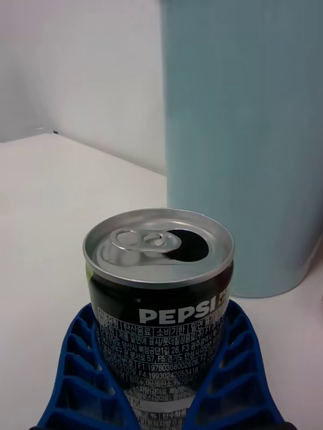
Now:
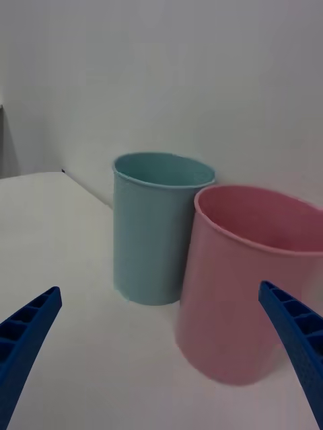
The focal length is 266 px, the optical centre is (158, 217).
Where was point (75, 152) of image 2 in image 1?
[67, 99]
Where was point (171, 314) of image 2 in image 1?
[312, 317]
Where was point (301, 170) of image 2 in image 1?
out of view
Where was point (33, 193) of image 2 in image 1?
[20, 162]
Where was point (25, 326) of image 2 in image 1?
on the gripper
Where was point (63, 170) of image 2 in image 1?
[56, 132]
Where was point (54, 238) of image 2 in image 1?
[57, 214]
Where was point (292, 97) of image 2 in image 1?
out of view
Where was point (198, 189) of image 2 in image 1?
out of view
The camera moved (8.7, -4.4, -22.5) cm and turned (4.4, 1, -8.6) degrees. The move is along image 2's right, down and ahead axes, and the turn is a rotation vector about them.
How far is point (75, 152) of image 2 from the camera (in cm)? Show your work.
Same point in image 1: (67, 99)
Lens distortion: small
Corrected for the turn = (67, 99) rotated by (-4.4, -1, 8.6) degrees = (82, 110)
Shift in y = 110 − 152 = -42 px
Pixels from centre = 110 − 217 = -107 px
Depth = (focal length × move down − pixels from centre × move ahead) ÷ shift = (266 × (-4.4) − (-107) × (-22.5)) ÷ (-42) = (-1170.4 − 2407.5) ÷ (-42) = -3577.9 ÷ (-42) = 85.2 cm
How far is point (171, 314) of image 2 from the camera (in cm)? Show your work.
Same point in image 1: (312, 317)
Lens distortion: small
Corrected for the turn = (312, 317) rotated by (-4.4, -1, 8.6) degrees = (293, 362)
Shift in x = 293 − 171 = 122 px
Pixels from centre = 293 − 158 = 135 px
Depth = (focal length × move right − pixels from centre × move ahead) ÷ shift = (266 × 8.7 − 135 × (-22.5)) ÷ 122 = (2314.2 − (-3037.5)) ÷ 122 = 5351.7 ÷ 122 = 43.9 cm
